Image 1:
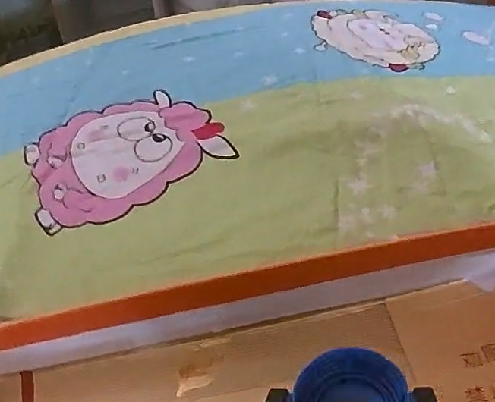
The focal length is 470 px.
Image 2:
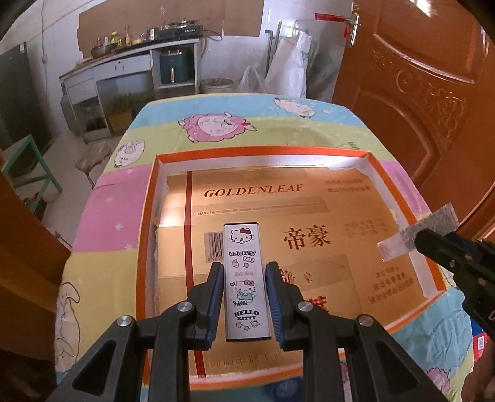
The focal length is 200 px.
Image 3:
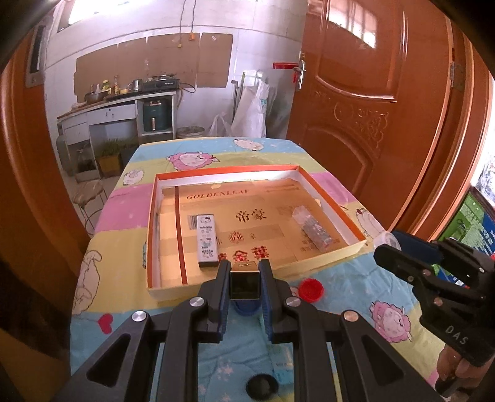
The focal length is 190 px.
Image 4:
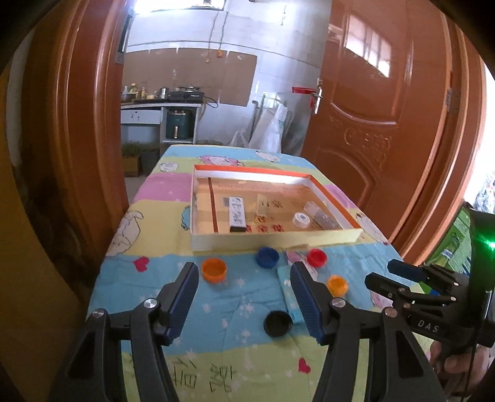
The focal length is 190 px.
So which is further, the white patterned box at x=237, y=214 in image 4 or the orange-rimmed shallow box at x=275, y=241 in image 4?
Probably the white patterned box.

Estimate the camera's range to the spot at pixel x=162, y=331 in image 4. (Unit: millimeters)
I'd say 60 millimetres.

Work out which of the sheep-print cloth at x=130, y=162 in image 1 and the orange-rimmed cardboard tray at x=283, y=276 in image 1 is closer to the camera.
The orange-rimmed cardboard tray.

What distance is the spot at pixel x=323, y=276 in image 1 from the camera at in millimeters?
It's 156 millimetres away.

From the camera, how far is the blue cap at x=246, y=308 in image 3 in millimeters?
Around 184 millimetres.

